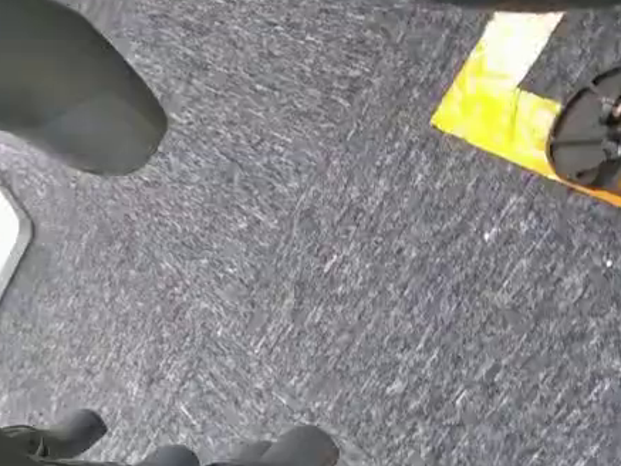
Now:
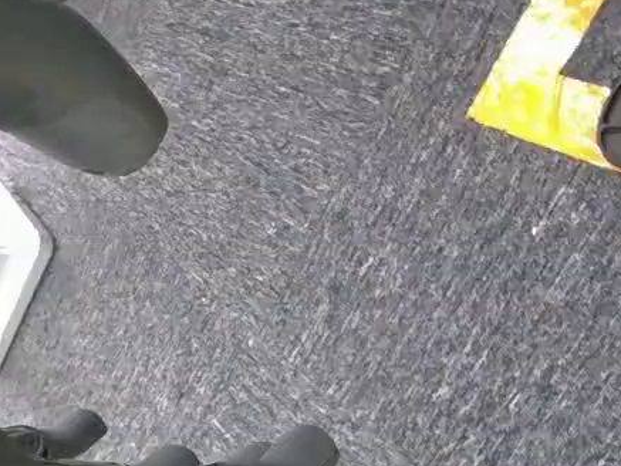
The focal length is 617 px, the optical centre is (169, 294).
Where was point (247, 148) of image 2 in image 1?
[223, 143]
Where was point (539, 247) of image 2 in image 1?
[490, 252]
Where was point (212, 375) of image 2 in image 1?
[181, 363]
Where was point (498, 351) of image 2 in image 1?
[448, 349]
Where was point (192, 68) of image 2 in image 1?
[173, 61]
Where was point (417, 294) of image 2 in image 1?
[376, 292]
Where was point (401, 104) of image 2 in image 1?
[370, 108]
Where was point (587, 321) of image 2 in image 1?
[530, 324]
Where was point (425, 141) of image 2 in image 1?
[391, 145]
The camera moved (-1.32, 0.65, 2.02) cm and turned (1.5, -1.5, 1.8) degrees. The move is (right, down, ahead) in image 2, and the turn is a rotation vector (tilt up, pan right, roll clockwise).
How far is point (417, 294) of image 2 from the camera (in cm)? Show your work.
Match in image 1: (376, 292)
Lens distortion: small
With the camera's turn undone = (376, 292) rotated by (-1.5, 1.5, -1.8) degrees = (394, 301)
Shift in x = 394 - 417 = -23 px
Pixels from centre = 394 - 169 = 225 px
Depth = (focal length * move right - pixels from centre * move ahead) / shift = (617 * (-1.32) - 225 * 2.02) / (-23) = (-814.44 - 454.5) / (-23) = -1268.94 / (-23) = 55.2 cm
